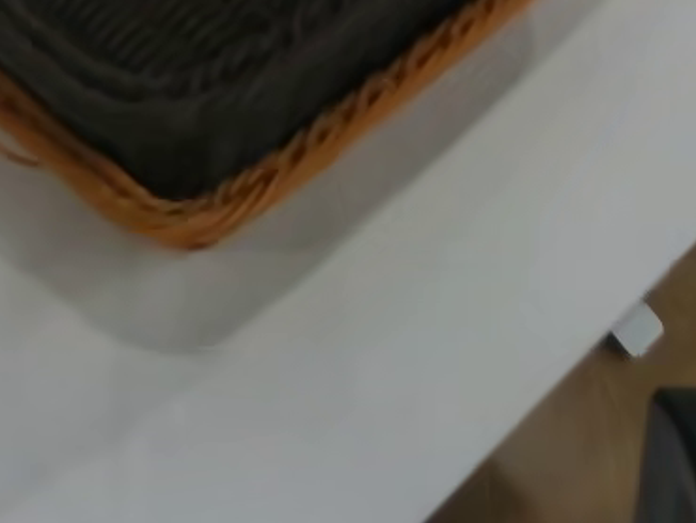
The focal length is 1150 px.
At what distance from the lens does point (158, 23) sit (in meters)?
0.486

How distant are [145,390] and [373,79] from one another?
150 mm

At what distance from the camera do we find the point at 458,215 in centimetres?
50.9

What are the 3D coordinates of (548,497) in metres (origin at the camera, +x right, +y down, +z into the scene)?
(0.245, 0.290, 1.453)

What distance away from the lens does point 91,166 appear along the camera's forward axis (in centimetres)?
39.9

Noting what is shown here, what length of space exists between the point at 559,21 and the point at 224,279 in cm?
21.5

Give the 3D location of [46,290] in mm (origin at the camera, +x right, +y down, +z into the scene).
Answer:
(-121, 12, 459)

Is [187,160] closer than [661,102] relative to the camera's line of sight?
Yes

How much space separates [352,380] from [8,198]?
16.2cm

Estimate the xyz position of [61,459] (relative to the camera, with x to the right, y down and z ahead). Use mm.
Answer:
(-108, 75, 434)

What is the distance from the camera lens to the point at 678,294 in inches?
63.25

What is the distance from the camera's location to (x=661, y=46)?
56.3 cm

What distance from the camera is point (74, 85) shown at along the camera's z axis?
1.112 ft

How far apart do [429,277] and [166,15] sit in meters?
0.160

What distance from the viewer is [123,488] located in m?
0.435

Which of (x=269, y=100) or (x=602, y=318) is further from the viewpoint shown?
(x=602, y=318)

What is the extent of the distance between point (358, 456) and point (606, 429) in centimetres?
110.2

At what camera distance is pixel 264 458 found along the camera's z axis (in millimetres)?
450

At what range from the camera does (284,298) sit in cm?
47.9

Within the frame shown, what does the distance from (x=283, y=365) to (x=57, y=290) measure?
96 mm
